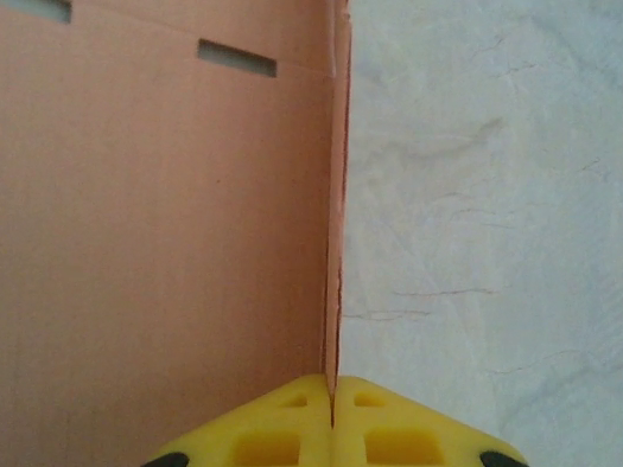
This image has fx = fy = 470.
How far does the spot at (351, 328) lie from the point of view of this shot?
~14.1 cm.

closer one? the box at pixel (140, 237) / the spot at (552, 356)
The box at pixel (140, 237).

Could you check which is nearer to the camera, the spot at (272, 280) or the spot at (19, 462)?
The spot at (19, 462).

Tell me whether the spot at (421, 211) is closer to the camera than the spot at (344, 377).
Nope.

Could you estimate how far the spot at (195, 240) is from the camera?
~10.9 cm.

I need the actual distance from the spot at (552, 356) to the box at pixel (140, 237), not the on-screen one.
~20.4 cm.

